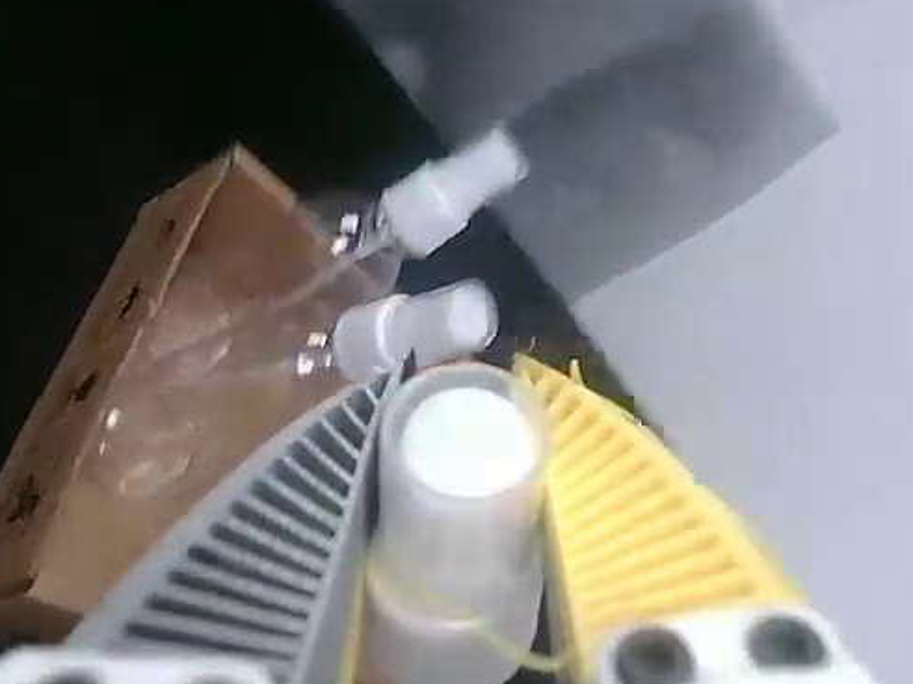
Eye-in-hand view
Q1. Which side edge of the frame is the cardboard box at (51, 541) closest to: left or right?
A1. Left.

Q2. Rotating the image by a half turn, which half holds the cardboard box at (51, 541), left or right?
A2. Right.

